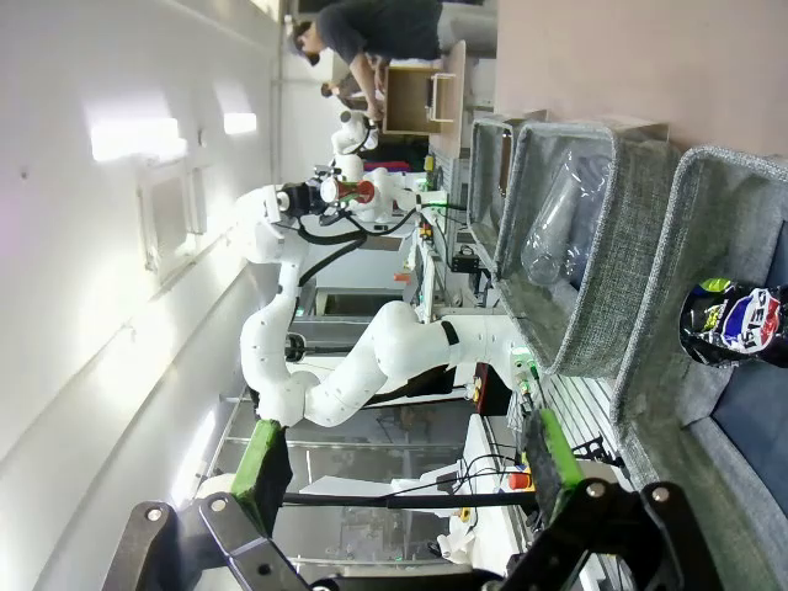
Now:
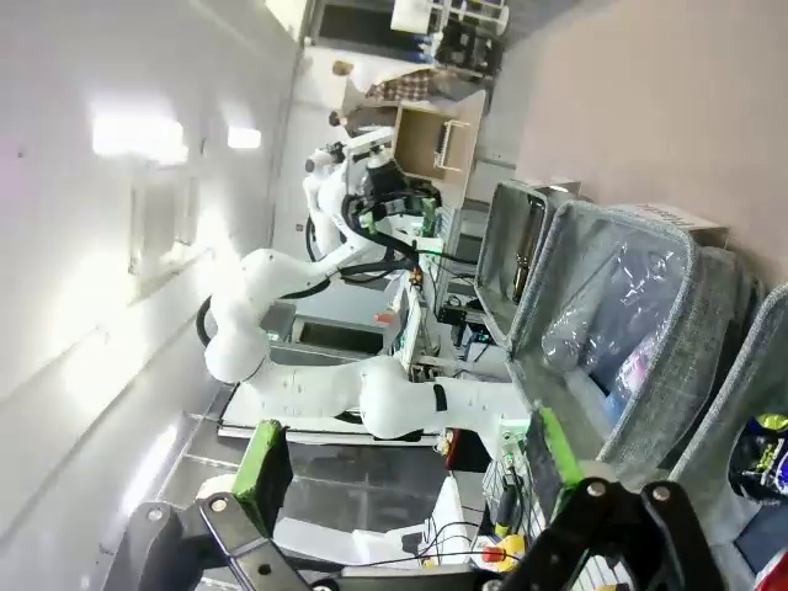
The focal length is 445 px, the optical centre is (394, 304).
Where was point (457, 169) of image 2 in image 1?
[449, 120]
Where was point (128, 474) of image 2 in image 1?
[173, 464]
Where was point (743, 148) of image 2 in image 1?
[670, 49]
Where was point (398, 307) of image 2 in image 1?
[413, 264]
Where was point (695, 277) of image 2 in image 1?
[621, 164]
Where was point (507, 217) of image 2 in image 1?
[488, 153]
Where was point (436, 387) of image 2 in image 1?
[444, 323]
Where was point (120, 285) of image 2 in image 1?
[138, 283]
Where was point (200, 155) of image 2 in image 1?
[199, 146]
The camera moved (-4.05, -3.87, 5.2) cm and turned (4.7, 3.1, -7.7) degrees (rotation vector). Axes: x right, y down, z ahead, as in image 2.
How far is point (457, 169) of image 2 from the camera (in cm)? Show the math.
In image 1: (449, 120)
Lens distortion: too large to triangulate
Depth by eye ~ 217.4 cm
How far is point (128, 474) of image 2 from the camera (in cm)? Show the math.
In image 1: (173, 464)
Lens distortion: too large to triangulate
Depth by eye ~ 249.2 cm
